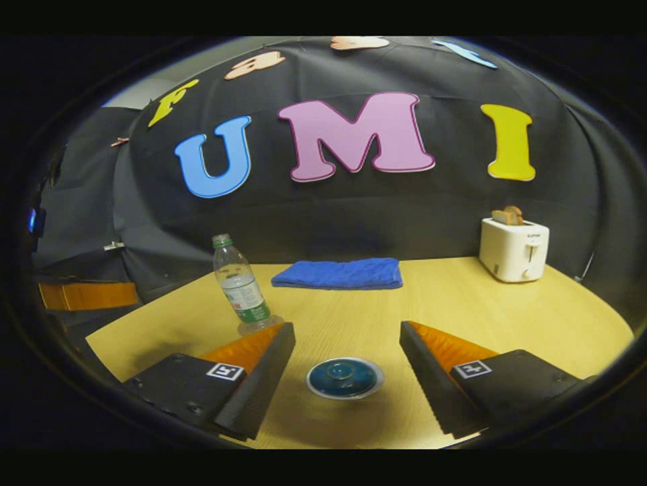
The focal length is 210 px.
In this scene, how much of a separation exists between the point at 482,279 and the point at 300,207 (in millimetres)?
524

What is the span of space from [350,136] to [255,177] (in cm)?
29.0

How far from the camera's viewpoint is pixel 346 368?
190 millimetres

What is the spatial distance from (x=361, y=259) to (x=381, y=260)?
63 millimetres

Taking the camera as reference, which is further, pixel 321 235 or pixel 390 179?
pixel 321 235

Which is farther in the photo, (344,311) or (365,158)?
(365,158)

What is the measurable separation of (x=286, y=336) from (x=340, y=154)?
458 millimetres

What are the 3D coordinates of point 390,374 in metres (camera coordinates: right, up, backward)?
(0.080, -0.187, -0.194)

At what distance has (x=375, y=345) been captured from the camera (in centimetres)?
26.2

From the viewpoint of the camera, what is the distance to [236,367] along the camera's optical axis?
0.069 m

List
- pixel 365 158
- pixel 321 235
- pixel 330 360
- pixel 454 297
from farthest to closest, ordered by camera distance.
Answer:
pixel 321 235 → pixel 365 158 → pixel 454 297 → pixel 330 360

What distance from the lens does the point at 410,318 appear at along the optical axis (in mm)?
309

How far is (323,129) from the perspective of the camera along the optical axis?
42.5cm

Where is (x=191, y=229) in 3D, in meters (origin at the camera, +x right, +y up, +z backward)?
(-0.519, 0.071, -0.662)

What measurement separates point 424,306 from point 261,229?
51.5 centimetres

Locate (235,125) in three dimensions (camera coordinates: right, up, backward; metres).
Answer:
(-0.279, 0.408, -0.458)

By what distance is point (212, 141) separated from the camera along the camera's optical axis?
0.500m

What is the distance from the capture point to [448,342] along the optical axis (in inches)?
3.60

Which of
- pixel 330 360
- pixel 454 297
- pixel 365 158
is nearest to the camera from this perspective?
pixel 330 360

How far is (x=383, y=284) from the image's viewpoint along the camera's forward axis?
0.439 m

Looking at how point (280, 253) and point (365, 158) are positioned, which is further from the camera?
point (280, 253)

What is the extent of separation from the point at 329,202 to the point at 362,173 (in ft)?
0.405

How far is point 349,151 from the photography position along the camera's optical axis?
0.442 metres
